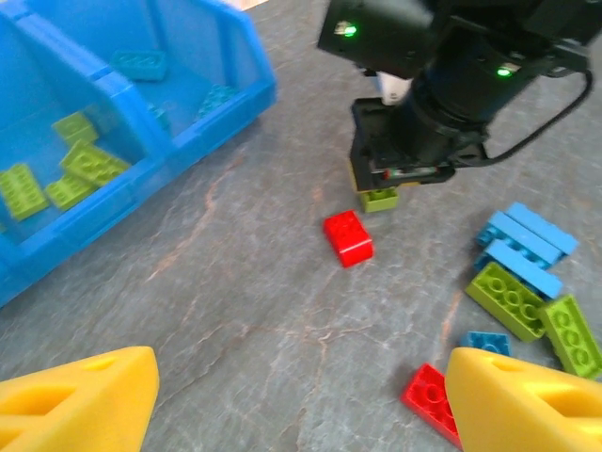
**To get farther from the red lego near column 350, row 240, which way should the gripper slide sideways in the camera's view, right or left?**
left

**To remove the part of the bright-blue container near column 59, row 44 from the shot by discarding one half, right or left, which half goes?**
left

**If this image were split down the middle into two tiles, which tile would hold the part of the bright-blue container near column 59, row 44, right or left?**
left

